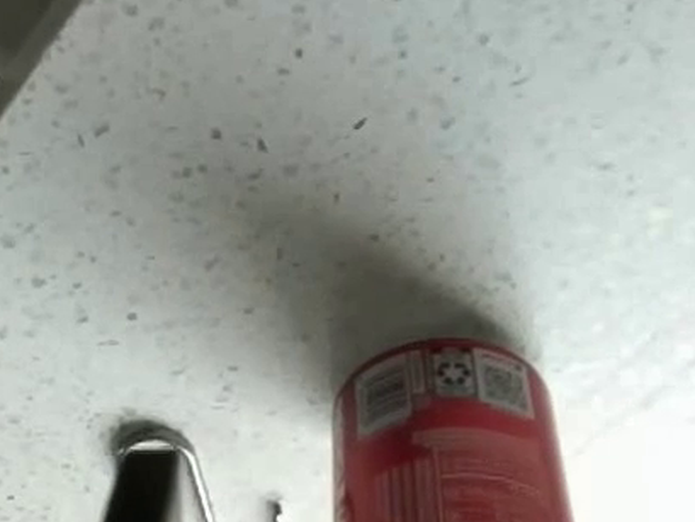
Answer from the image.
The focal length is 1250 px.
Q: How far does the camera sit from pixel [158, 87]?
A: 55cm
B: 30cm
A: B
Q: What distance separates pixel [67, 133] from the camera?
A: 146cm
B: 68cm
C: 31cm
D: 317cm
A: C
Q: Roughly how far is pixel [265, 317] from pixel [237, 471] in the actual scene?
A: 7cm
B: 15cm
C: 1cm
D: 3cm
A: A
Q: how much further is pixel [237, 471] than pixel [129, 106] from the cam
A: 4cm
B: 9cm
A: B
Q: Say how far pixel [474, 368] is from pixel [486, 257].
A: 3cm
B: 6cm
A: A
